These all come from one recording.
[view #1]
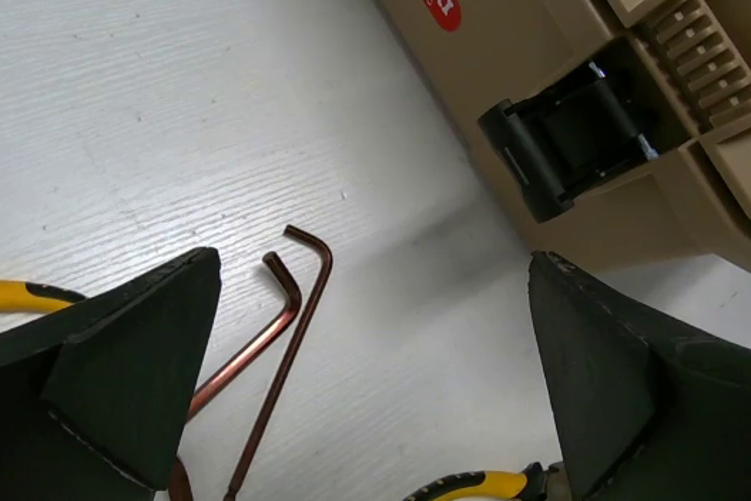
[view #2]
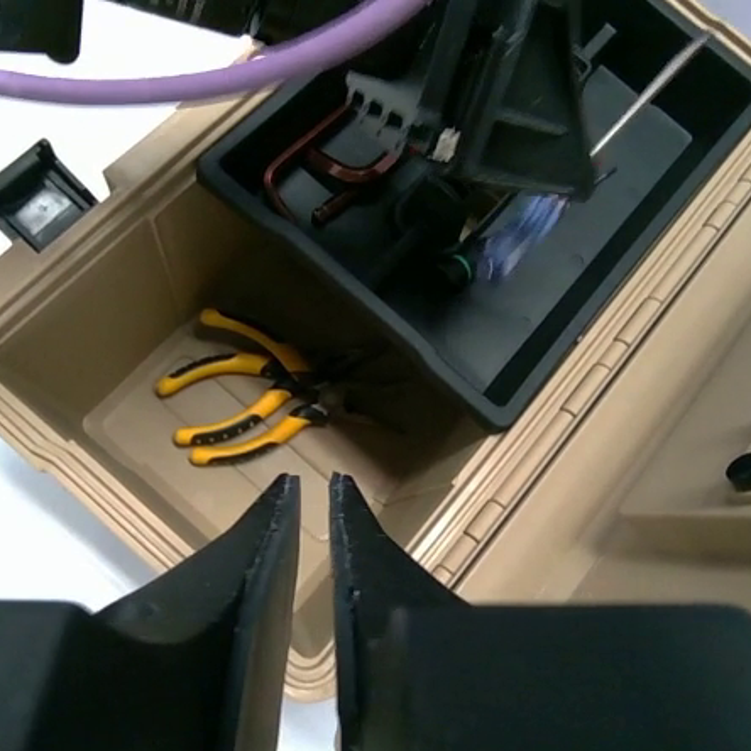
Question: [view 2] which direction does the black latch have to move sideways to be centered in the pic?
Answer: right

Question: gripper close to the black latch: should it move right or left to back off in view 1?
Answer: left

